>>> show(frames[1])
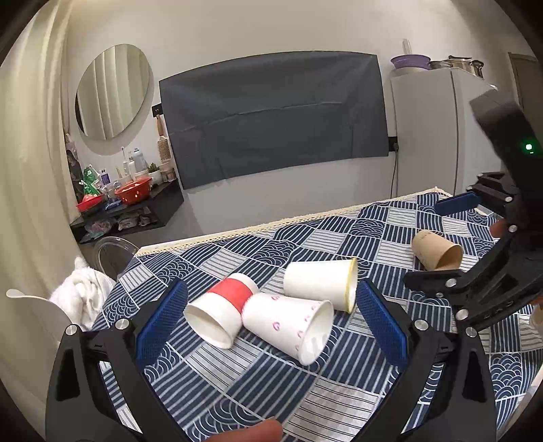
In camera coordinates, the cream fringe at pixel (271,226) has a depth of 0.50 m.
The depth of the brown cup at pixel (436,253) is 0.23 m.
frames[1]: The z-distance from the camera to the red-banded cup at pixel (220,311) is 0.21 m.
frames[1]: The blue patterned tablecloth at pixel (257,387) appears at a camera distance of 0.17 m.
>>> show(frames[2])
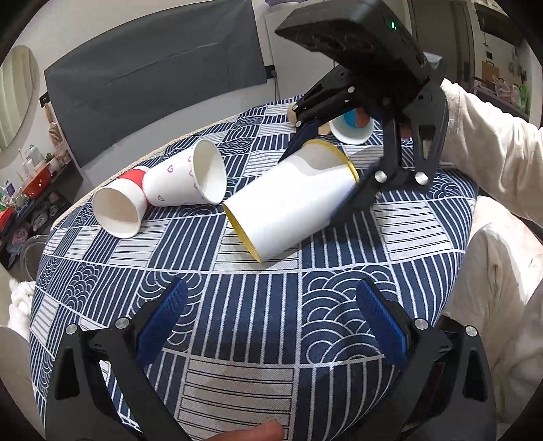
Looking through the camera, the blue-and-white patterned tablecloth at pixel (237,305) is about 0.14 m away.
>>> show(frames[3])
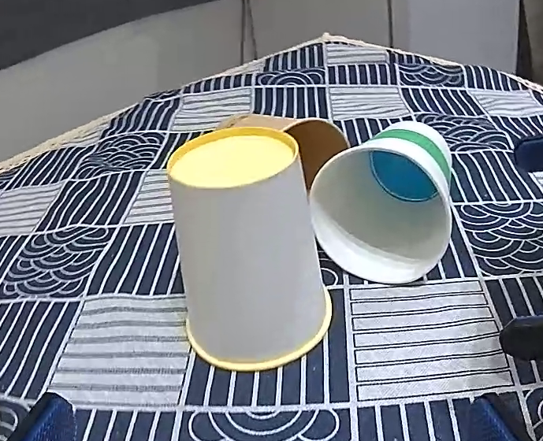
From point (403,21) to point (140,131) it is 0.60 m.
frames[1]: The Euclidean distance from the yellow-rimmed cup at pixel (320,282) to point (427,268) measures 0.19 m.
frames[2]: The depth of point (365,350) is 0.10 m.
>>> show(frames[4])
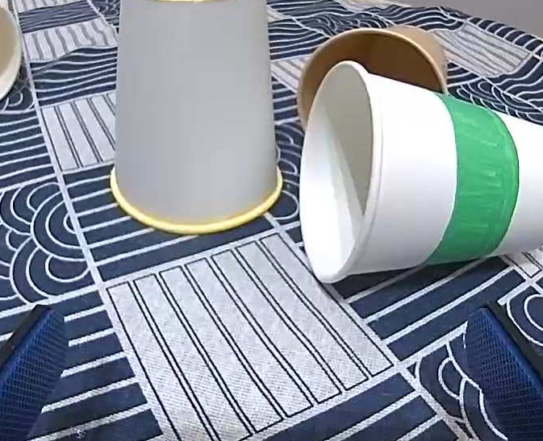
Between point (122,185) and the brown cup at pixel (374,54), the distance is 0.12 m.
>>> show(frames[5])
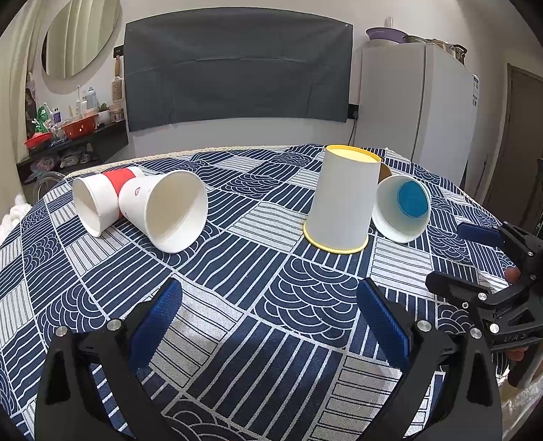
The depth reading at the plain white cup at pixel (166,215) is 0.19 m.
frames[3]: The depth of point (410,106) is 0.44 m.
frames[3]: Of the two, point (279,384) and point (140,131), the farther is point (140,131).
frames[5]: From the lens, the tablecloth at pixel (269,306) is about 0.15 m away.
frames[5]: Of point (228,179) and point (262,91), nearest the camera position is point (228,179).
